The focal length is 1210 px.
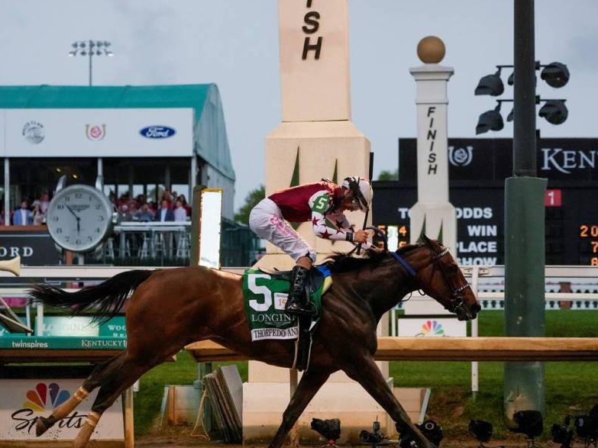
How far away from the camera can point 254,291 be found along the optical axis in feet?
27.0

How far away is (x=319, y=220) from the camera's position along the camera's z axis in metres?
8.18

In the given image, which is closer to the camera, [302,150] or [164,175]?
[302,150]

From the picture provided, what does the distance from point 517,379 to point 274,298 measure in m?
3.11

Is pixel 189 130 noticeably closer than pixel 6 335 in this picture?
No

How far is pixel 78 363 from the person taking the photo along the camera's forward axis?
12420 millimetres

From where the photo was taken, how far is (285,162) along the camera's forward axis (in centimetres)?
1043

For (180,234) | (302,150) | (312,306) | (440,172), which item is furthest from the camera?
(180,234)

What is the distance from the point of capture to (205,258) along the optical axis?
9.94m

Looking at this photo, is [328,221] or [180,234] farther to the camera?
[180,234]

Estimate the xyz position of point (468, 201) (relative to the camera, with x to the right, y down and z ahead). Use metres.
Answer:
(2.66, -0.35, 19.05)

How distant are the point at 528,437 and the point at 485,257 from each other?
9.45 meters

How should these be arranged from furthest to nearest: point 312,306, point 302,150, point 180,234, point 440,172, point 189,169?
point 189,169, point 180,234, point 440,172, point 302,150, point 312,306

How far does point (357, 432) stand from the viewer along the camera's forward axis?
1016cm

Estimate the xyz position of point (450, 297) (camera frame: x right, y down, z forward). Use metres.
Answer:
(1.07, 0.52, 8.54)

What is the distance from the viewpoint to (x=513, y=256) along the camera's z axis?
1070cm

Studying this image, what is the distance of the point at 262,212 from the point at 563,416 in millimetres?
3628

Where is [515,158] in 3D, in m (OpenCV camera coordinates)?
(1.92, -0.58, 10.79)

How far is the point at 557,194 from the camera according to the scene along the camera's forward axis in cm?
1892

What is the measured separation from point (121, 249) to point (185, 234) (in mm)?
1241

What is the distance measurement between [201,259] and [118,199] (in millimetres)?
14783

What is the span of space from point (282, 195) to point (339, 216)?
17.8 inches

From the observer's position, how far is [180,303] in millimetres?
8194
